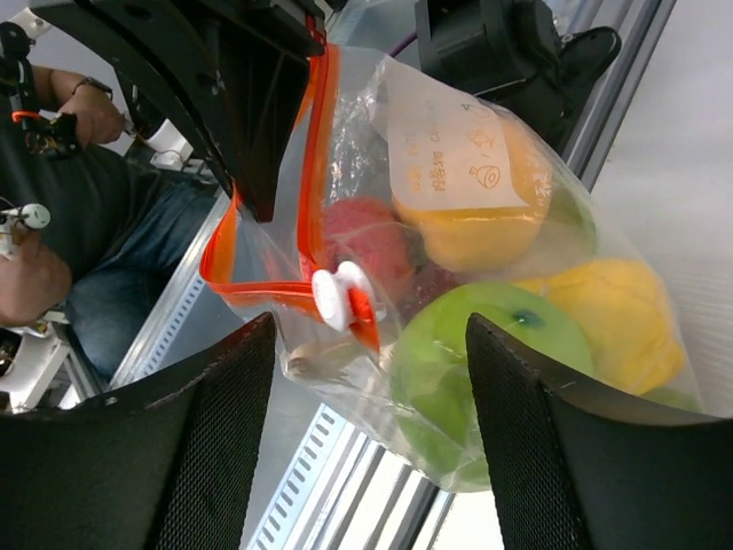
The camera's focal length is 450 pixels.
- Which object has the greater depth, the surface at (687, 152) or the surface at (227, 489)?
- The surface at (687, 152).
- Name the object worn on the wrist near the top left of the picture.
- A dark wristwatch or band
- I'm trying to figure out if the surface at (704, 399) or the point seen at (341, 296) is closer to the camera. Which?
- The point seen at (341, 296).
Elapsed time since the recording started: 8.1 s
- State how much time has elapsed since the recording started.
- 8.1 seconds have elapsed since the recording started.
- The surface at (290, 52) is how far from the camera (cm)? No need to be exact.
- 20 centimeters.
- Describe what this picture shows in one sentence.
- Black robot grippers hold a clear plastic bag with an orange-red edge, filled with colourful fruit-like items, while a person sits in the background at the left.
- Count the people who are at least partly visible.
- One person
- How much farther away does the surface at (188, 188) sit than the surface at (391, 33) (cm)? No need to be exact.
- 43 centimeters.
